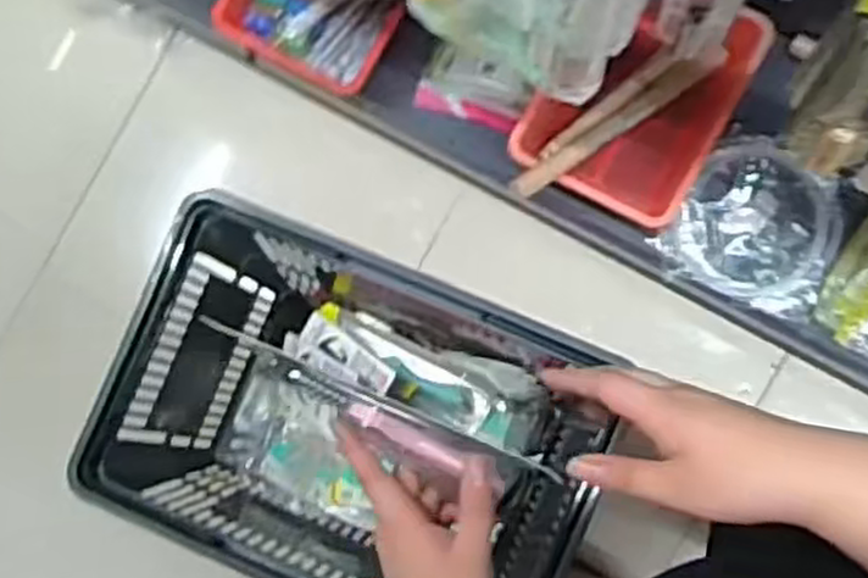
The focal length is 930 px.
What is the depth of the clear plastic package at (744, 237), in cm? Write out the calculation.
Endpoints: (689, 191), (835, 258)
Actual span ≈ 24.3 cm
Span in the image = √((835 − 689)² + (258 − 191)²) = 161 px
Distance from the camera = focal length × actual span ÷ span in the image = 930 × 24.3 ÷ 161 = 140.4 cm
